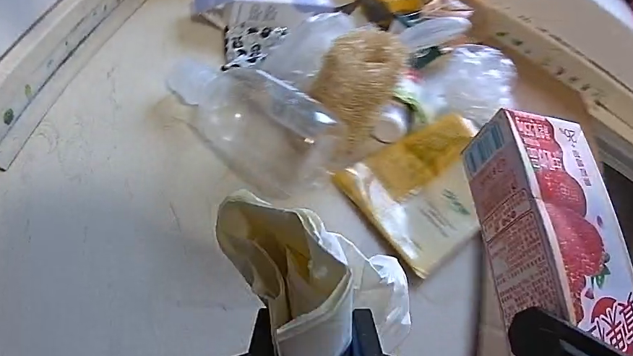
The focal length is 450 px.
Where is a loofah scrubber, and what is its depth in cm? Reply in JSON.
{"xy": [360, 77], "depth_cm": 24.6}
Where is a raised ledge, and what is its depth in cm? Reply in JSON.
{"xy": [20, 62], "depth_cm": 23.0}
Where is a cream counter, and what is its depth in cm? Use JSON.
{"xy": [56, 272], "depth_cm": 21.4}
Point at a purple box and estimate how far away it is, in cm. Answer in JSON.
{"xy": [259, 1], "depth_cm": 31.6}
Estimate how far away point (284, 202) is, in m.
0.28
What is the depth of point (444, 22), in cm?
28.2
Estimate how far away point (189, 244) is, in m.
0.24
